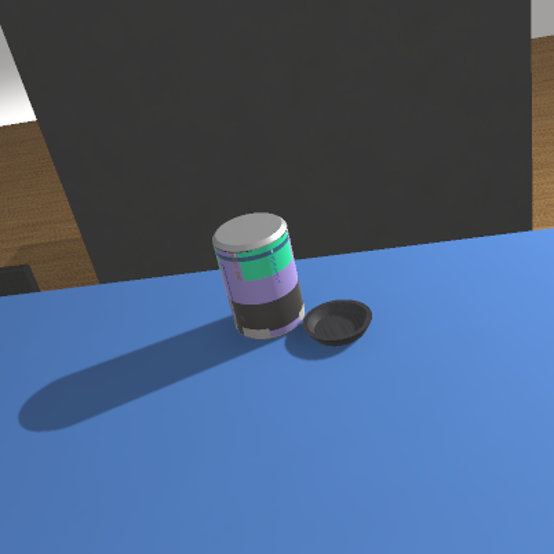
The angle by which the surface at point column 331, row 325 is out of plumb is 90°.
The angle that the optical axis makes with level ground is 30°.
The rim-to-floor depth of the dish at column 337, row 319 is 0.9 centimeters.
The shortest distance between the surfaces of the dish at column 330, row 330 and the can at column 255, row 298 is 0.6 centimeters.
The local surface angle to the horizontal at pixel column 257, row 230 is 0°.
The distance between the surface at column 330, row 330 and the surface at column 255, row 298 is 8.2 centimeters.
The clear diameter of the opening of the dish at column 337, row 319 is 6.0 centimeters.
